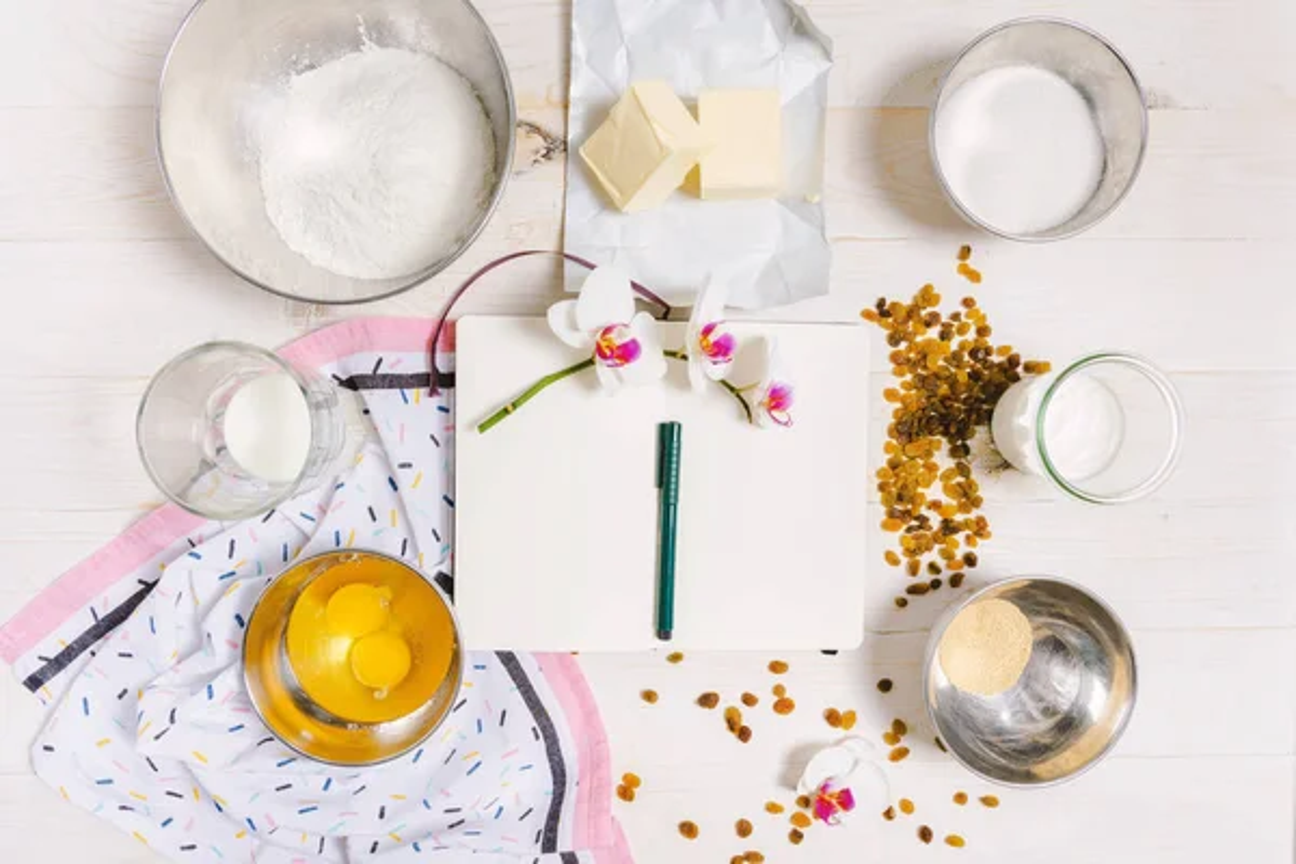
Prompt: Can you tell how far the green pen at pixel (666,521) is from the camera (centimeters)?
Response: That's 94.2 cm.

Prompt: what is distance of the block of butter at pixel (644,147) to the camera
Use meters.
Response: About 0.902 m.

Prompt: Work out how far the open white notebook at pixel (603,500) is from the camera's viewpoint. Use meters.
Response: About 0.952 m.

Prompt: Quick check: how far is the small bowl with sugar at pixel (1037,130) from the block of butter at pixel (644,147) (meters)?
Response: Best guess: 0.256 m.

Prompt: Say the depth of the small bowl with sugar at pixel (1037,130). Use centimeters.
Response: Close to 95.9 cm.

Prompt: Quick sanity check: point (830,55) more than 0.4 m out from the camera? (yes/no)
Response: Yes

